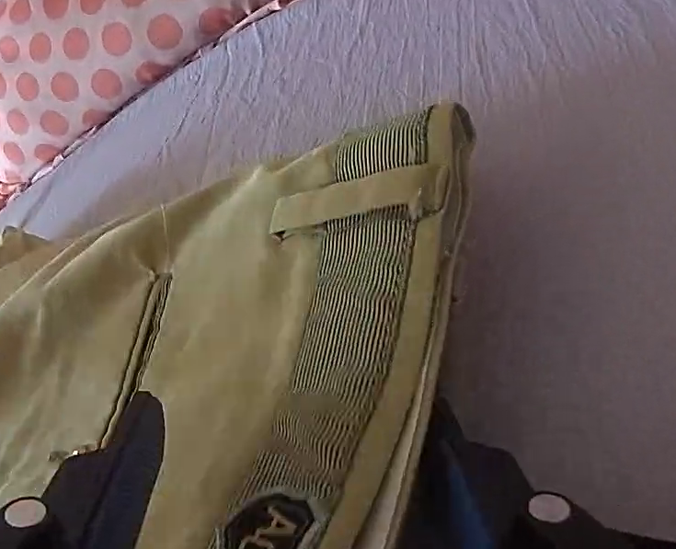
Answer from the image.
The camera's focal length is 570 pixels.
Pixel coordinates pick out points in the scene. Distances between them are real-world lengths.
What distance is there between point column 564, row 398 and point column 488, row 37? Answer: About 154 millimeters
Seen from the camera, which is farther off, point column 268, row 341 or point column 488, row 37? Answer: Point column 488, row 37
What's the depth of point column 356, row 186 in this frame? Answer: About 141 millimeters
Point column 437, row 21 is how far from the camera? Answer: About 236 millimeters
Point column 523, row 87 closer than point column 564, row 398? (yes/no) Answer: No
